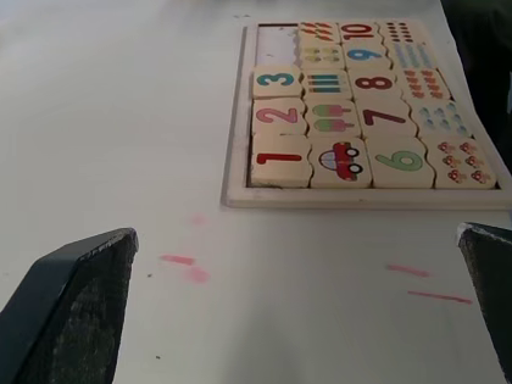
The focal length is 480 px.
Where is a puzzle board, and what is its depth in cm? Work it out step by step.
Location: (349, 120)
Opposite edges: (233, 113), (474, 113)
Size in pixels = 474 − 233 = 241 px
True size ≈ 13.1 cm
Distance = focal length × true size / size in pixels = 480 × 13.1 / 241 = 26.1 cm
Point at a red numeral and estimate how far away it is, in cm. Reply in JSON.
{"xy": [262, 156], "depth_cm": 22.8}
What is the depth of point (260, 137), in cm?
24.1
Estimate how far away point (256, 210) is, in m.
0.210
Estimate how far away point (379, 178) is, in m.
0.216
